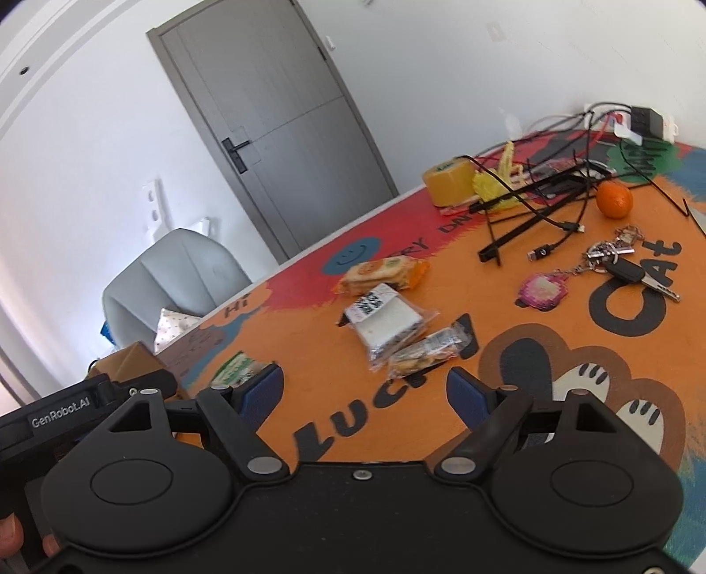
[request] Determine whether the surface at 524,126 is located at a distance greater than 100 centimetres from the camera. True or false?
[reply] false
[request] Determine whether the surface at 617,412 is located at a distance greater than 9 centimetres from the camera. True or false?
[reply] true
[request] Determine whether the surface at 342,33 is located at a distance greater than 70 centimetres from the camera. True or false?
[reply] true
